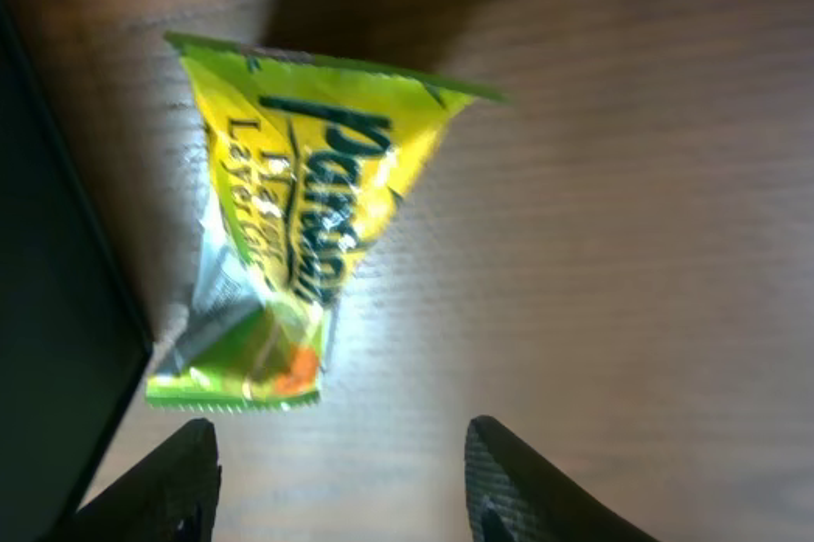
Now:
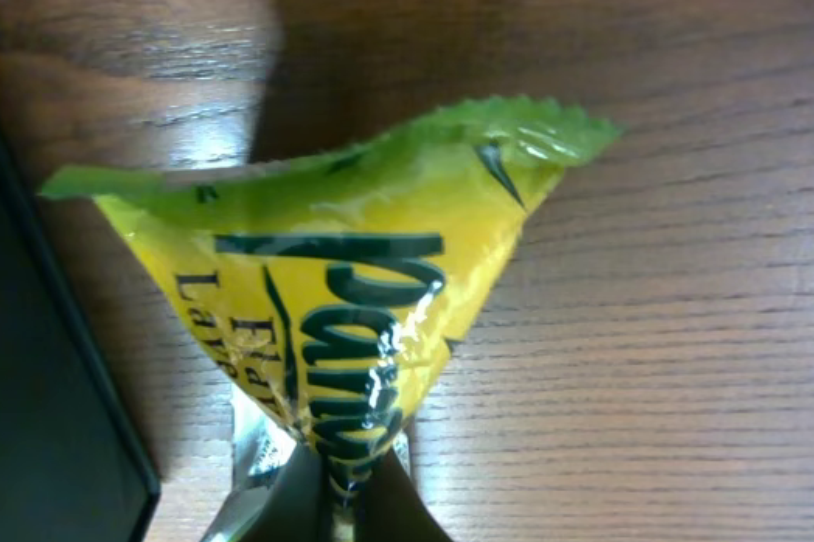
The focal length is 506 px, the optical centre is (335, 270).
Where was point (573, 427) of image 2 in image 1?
[482, 282]
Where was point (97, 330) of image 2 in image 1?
[97, 205]
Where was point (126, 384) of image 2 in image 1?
[122, 255]
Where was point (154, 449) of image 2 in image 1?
[146, 314]
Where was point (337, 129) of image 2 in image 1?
[279, 25]
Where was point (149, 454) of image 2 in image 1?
[143, 319]
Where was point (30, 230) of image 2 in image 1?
[42, 114]
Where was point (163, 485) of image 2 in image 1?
[155, 346]
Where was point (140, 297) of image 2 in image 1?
[131, 174]
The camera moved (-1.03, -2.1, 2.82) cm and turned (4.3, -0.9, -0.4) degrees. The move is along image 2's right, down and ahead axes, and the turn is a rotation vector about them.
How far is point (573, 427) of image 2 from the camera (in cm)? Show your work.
Match in image 1: (482, 282)
Lens distortion: small
Without the rotation = (482, 282) rotated by (-4.3, 0.9, 0.4) degrees = (491, 321)
Parallax in y = 321 − 427 = -106 px
Pixels from centre = 321 − 270 = 51 px
Depth = (focal length × move down − pixels from centre × move ahead) / parallax = (506 × (-2.1) − 51 × 2.82) / (-106) = (-1062.6 − 143.82) / (-106) = -1206.42 / (-106) = 11.4 cm
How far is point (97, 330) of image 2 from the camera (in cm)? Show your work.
Match in image 1: (97, 205)
Lens distortion: small
Without the rotation = (97, 205) rotated by (-4.3, 0.9, 0.4) degrees = (109, 242)
Parallax in y = 242 − 330 = -88 px
Pixels from centre = 242 − 270 = -28 px
Depth = (focal length × move down − pixels from centre × move ahead) / parallax = (506 × (-2.1) − (-28) × 2.82) / (-88) = (-1062.6 − (-78.96)) / (-88) = -983.64 / (-88) = 11.2 cm
